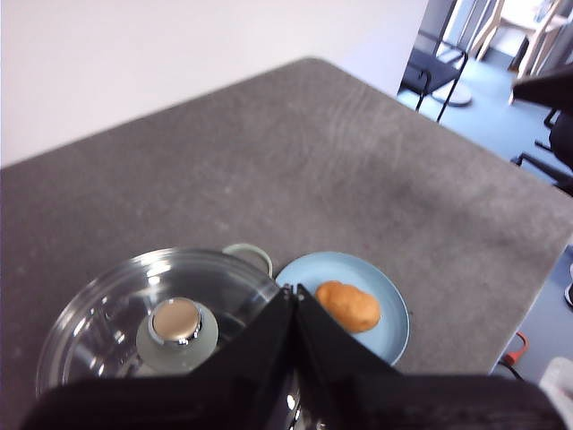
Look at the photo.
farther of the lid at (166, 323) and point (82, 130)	point (82, 130)
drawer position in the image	Not in the image
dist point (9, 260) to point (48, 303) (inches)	4.1
